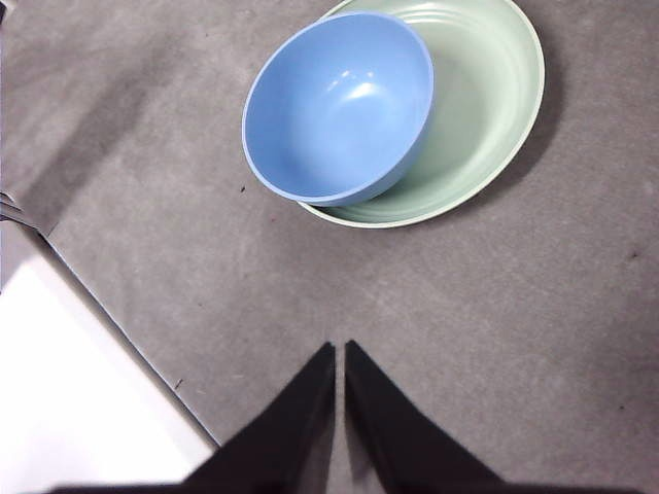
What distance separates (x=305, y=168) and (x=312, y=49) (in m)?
0.086

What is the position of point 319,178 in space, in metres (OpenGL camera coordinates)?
(-0.013, 0.049, -0.340)

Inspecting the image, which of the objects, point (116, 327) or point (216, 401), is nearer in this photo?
point (216, 401)

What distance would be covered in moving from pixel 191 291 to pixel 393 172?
0.194 meters

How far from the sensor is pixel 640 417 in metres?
0.241

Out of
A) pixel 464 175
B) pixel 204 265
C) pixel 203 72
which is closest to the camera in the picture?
pixel 464 175

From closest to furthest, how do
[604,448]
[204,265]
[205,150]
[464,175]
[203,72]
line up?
1. [604,448]
2. [464,175]
3. [204,265]
4. [205,150]
5. [203,72]

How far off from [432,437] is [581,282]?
9.03 inches

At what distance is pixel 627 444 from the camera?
24.0 centimetres

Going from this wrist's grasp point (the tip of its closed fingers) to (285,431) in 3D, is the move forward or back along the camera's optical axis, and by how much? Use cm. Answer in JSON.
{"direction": "back", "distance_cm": 4.4}

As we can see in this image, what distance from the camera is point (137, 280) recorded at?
15.53 inches

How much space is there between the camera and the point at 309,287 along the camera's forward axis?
13.16 inches

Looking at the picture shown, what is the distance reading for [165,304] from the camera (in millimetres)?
376

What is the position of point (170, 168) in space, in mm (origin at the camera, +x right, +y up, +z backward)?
(-151, 70, -419)

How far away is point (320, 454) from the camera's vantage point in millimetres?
93

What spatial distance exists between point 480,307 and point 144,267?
27.5cm

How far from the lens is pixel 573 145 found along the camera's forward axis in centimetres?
29.4

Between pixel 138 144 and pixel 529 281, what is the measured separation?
0.366 m

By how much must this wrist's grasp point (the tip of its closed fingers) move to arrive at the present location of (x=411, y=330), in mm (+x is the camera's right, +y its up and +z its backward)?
(46, -25, -174)

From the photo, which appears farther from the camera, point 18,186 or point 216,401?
point 18,186

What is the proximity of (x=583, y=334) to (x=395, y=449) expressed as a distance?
0.749 ft

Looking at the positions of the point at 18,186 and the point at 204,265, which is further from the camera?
the point at 18,186

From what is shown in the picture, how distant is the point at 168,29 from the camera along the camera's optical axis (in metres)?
0.479

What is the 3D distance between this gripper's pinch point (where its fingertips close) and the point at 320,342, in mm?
199

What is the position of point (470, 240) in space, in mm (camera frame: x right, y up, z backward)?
(85, 3, -300)

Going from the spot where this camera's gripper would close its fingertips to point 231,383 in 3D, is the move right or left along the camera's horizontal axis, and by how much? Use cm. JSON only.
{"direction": "left", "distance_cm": 7.7}

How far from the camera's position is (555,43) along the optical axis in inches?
12.64
